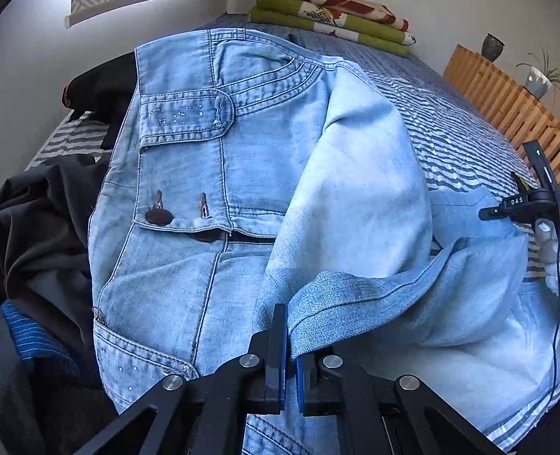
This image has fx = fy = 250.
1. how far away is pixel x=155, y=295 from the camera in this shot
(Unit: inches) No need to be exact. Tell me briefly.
6 in.
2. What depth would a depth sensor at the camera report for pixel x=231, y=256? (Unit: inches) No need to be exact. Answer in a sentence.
The depth is 7 in.
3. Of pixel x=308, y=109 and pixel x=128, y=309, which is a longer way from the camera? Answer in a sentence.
Pixel x=308, y=109 sits farther back.
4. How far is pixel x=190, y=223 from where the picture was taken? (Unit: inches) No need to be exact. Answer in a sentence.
It's roughly 8 in from the lens.
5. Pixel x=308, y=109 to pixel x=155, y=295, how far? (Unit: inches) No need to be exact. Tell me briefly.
About 9 in apart.
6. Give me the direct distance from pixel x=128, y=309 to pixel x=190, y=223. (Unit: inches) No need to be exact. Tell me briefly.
Around 3 in.
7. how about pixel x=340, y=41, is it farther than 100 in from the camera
No
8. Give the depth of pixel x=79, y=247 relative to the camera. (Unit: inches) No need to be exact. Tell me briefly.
7 in from the camera.
